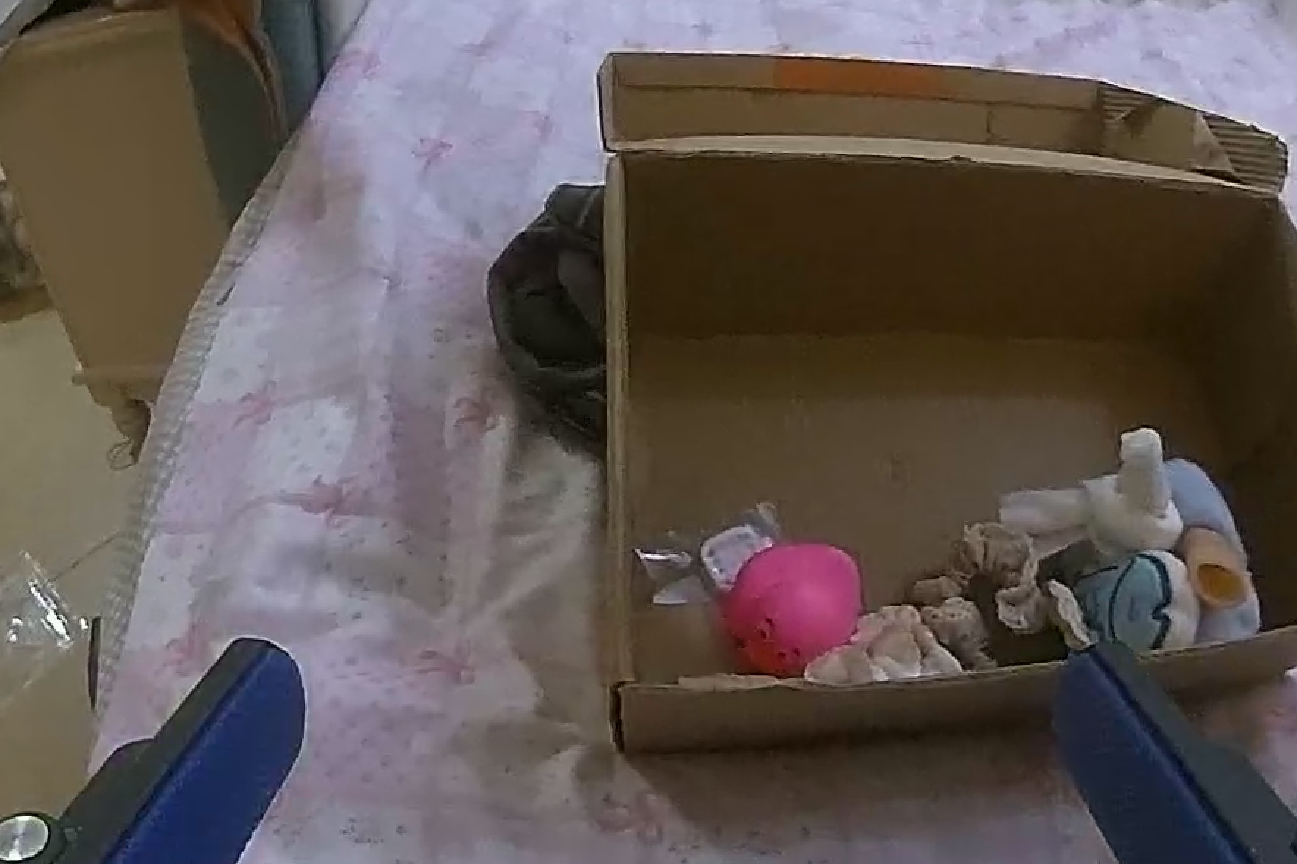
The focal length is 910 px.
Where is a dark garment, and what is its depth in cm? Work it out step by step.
Pixel: (546, 292)
Opposite edges: (546, 204), (548, 414)
Apparent size = √((548 - 546)² + (414 - 204)²) = 210 px
Actual size ≈ 9.7 cm
Distance = focal length · actual size / apparent size = 910 · 9.7 / 210 = 42.0 cm
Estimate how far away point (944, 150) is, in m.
0.325
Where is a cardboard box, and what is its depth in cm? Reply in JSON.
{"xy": [897, 299], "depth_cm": 37.8}
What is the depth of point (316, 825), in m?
0.247
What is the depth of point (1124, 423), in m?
0.377
